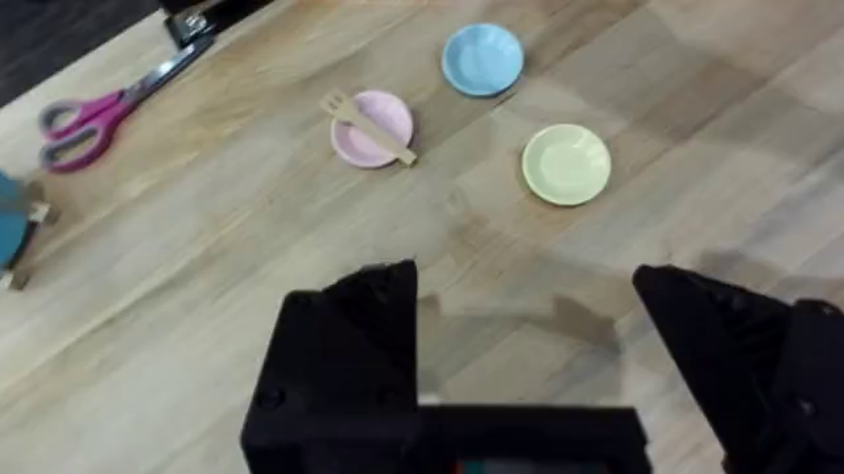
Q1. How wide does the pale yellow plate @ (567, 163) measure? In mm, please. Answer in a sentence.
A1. It's about 80 mm across.

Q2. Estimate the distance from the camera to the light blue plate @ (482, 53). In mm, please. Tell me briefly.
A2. 483 mm or so.

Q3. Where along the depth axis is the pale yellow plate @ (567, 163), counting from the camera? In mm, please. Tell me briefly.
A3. Depth: 448 mm.

